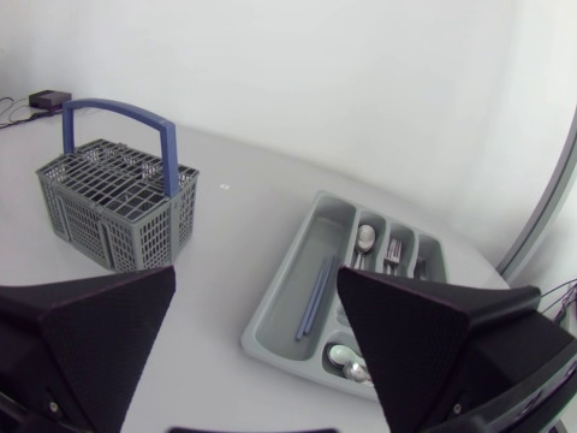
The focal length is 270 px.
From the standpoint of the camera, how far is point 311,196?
2.095ft

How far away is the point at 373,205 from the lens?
2.235ft

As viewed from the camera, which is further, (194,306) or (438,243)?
(438,243)

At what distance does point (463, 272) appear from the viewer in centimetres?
53.7

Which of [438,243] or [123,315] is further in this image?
[438,243]

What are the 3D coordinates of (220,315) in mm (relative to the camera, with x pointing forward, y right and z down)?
(328, -84, 128)

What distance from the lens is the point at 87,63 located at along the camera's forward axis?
75.5 centimetres

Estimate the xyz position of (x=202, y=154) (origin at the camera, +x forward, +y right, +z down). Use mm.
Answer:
(682, -225, -163)

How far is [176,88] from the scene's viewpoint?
0.763 meters

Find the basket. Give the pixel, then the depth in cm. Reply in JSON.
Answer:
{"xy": [120, 197], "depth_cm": 27.5}

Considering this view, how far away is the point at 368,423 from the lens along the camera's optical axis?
24.4 cm

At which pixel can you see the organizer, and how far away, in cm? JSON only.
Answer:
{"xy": [295, 283], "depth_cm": 40.6}

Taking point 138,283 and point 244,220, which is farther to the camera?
point 244,220

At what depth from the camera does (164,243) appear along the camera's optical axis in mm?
324

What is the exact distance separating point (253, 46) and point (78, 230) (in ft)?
2.117

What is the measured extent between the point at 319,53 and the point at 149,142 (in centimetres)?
52.7

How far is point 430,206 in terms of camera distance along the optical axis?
0.784m

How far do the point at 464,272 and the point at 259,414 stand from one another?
1.777 feet

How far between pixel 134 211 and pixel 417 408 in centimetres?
29.4
